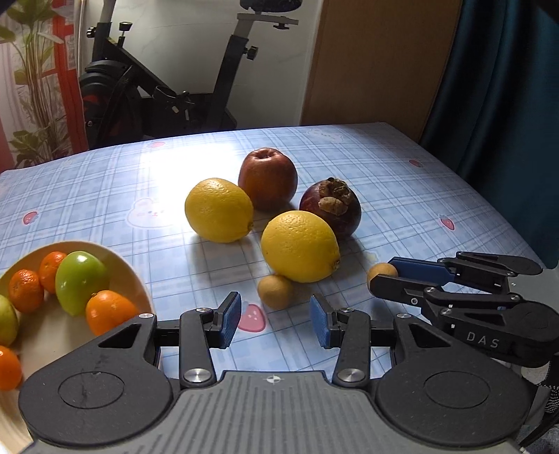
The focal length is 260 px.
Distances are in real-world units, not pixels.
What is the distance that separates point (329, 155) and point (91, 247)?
31.3 centimetres

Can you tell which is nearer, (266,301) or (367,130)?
(266,301)

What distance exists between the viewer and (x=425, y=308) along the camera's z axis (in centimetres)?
14.3

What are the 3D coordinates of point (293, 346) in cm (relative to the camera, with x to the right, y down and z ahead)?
(1.0, 7.3, 16.4)

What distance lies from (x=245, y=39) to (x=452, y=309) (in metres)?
0.820

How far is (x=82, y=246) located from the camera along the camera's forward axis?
0.162 m

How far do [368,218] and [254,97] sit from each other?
89.1 centimetres

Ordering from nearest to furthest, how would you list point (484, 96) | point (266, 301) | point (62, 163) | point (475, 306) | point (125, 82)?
1. point (475, 306)
2. point (266, 301)
3. point (62, 163)
4. point (484, 96)
5. point (125, 82)

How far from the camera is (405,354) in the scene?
65 millimetres

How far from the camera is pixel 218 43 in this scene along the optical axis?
81.1 cm

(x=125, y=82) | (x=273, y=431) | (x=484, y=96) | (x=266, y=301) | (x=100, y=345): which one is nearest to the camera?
(x=273, y=431)

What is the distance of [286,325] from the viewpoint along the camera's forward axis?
0.175 meters

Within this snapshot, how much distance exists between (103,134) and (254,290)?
1017mm

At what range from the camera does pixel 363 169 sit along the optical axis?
34.1 cm

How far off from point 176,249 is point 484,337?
8.90 inches

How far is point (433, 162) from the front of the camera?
0.412 metres

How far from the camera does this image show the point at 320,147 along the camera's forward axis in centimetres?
37.0

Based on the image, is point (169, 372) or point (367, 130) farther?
point (367, 130)

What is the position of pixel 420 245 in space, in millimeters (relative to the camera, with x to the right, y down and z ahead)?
(151, 10, 250)

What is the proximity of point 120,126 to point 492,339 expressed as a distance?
1.113 meters

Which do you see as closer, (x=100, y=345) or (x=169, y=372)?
(x=100, y=345)

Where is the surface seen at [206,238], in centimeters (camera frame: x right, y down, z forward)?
(-5.8, 0.2, 20.5)

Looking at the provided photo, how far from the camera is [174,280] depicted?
18.8 centimetres
